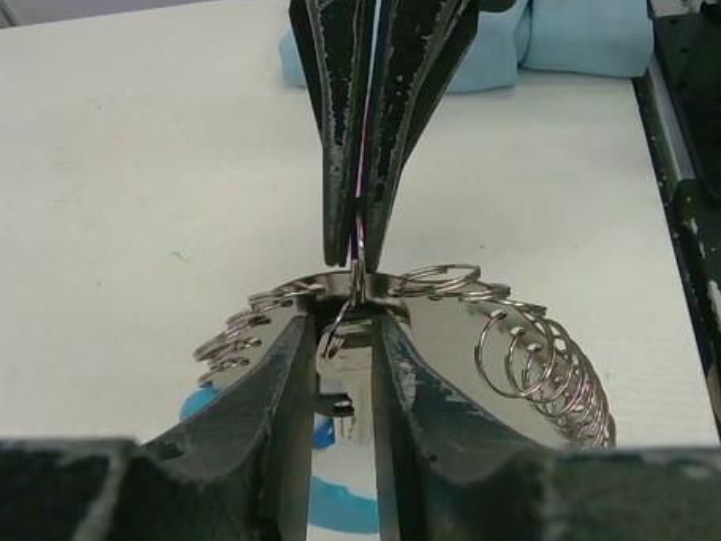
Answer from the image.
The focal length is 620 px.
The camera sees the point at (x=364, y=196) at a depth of five inches.
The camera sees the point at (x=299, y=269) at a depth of fifteen inches.
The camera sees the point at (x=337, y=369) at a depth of six inches.
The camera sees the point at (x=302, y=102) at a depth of twenty inches.
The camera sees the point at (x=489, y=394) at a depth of six inches.
